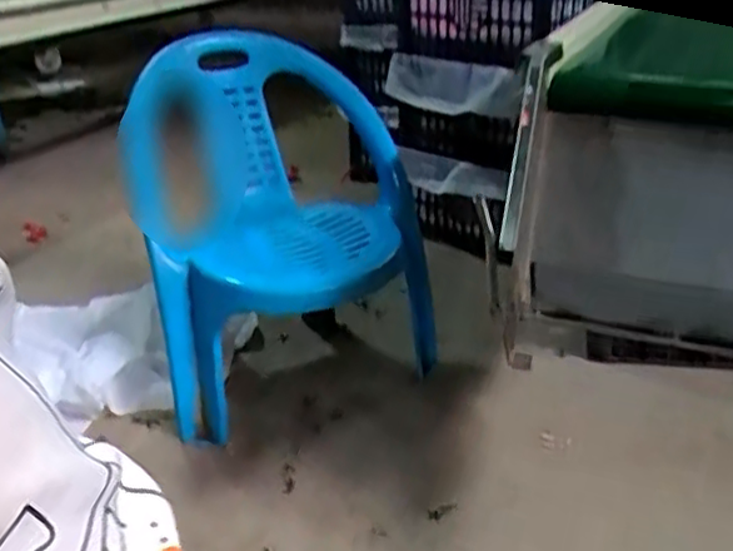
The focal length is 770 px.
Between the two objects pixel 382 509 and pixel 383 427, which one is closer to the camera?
pixel 382 509

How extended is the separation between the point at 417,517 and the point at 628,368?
489mm

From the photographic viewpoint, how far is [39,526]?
8.45 inches

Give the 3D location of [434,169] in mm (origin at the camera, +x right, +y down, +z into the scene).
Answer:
(155, -241, 1759)

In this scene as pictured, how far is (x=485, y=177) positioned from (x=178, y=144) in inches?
24.12

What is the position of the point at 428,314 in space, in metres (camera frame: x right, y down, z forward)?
(0.113, 0.072, 1.412)

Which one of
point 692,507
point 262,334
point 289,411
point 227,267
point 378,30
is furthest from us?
point 378,30

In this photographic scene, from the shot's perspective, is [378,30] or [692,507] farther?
[378,30]

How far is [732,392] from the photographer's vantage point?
4.064 feet

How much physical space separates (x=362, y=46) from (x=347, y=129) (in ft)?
0.784

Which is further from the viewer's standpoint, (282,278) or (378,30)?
(378,30)

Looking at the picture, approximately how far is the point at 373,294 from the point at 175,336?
432mm

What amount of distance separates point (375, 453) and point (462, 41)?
1.057 m

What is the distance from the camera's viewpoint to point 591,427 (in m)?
1.217

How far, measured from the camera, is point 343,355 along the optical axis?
4.780 feet

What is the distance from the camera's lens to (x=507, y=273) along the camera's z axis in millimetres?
790

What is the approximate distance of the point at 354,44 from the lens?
7.295 feet

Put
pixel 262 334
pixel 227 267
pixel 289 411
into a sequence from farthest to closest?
pixel 262 334 > pixel 227 267 > pixel 289 411

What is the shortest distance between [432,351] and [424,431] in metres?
0.237

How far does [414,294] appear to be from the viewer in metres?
1.405

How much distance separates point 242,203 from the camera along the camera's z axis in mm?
1382

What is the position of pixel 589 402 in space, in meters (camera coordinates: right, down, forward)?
(0.366, 0.208, 1.267)

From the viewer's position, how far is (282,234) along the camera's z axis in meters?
1.288
